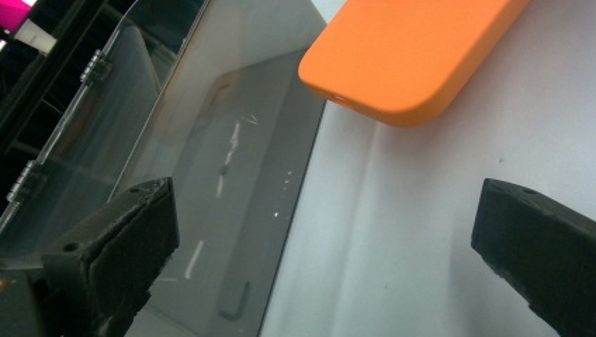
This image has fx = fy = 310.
(1) Depth ordering question: the spot at pixel 568,318 in front of the spot at pixel 54,51 relative to the camera? Yes or no?
Solution: yes
(2) Along the camera's viewing axis, how much farther is the spot at pixel 218,31 than the spot at pixel 245,172? Roughly is fine. Don't use digits.
Solution: thirty-five millimetres
(3) Which is farther out, the spot at pixel 132,56 or the spot at pixel 138,240?
Solution: the spot at pixel 132,56
(4) distance camera the spot at pixel 471,142
Roughly is fine. Don't use digits.
Solution: one hundred forty-one millimetres
(5) How far is the spot at pixel 218,31 located from the spot at pixel 138,240? Roughly is fine. Don't use digits.
Solution: two hundred forty-two millimetres
